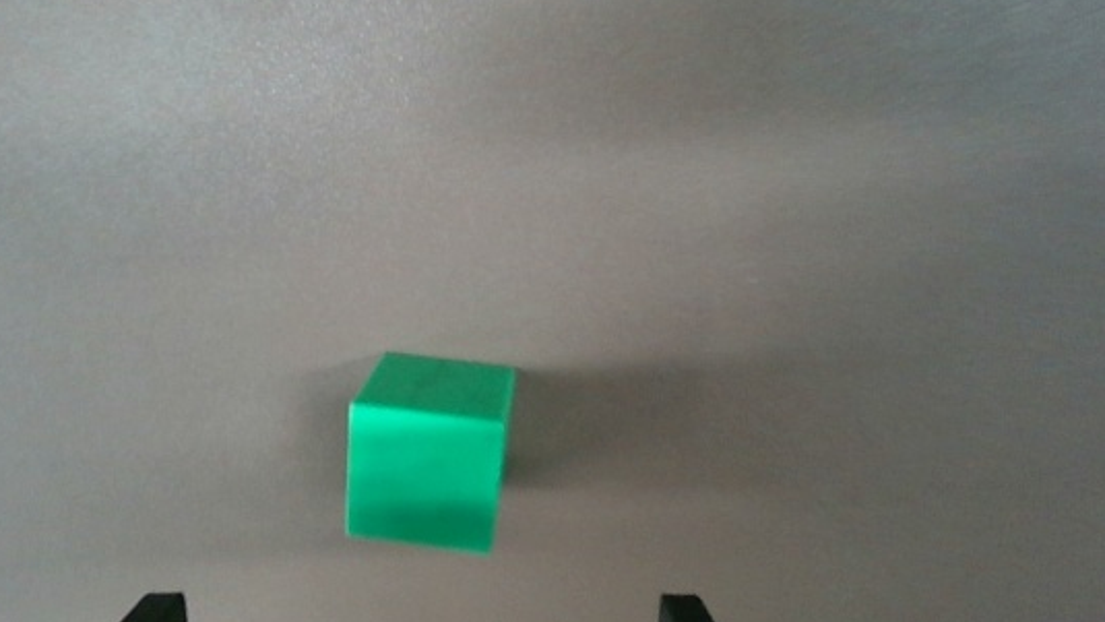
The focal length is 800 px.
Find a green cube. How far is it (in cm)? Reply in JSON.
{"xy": [430, 418], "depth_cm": 17.7}
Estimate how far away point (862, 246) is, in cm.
18.5
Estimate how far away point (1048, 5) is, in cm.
16.3
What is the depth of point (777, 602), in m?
0.217
